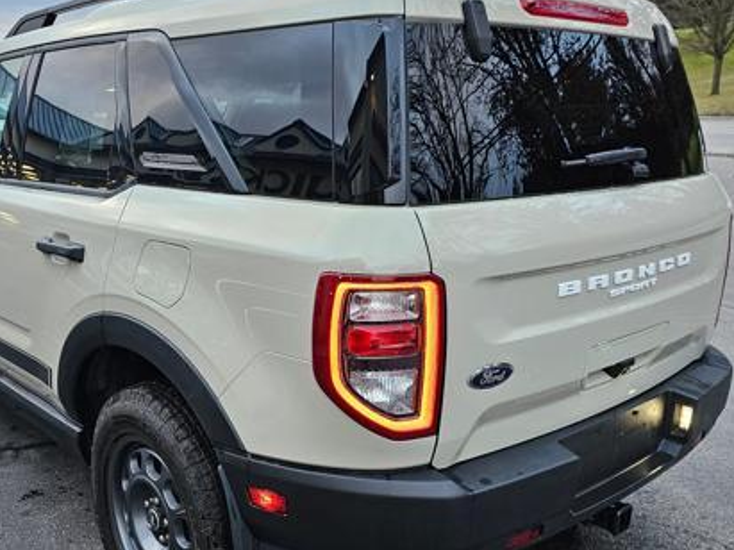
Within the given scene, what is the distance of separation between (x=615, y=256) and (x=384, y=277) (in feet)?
2.70

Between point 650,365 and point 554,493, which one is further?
point 650,365

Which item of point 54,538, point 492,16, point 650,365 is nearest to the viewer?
point 492,16

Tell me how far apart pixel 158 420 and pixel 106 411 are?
0.32 m

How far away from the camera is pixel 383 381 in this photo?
177 centimetres

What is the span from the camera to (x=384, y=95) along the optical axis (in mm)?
1828

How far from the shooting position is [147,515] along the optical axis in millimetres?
2492

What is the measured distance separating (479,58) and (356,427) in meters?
0.97

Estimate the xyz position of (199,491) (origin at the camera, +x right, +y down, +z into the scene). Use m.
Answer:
(-0.46, 0.60, 2.06)

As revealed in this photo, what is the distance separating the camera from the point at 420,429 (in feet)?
5.90

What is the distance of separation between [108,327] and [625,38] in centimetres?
186

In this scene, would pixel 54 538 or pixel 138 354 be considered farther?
pixel 54 538

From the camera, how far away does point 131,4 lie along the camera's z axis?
258 cm

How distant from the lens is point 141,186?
2.34 meters

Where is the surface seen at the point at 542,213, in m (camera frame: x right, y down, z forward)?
(0.45, -0.16, 2.03)

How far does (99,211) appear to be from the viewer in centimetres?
240

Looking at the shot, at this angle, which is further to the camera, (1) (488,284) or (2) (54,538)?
(2) (54,538)

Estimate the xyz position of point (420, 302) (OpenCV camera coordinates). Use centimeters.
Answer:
(12, 6, 174)

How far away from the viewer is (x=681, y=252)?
2.53 meters

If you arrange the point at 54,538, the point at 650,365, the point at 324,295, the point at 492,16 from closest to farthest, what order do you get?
the point at 324,295 → the point at 492,16 → the point at 650,365 → the point at 54,538

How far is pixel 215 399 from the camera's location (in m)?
1.97

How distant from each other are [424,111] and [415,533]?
1.00 meters

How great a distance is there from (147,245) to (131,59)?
2.25ft
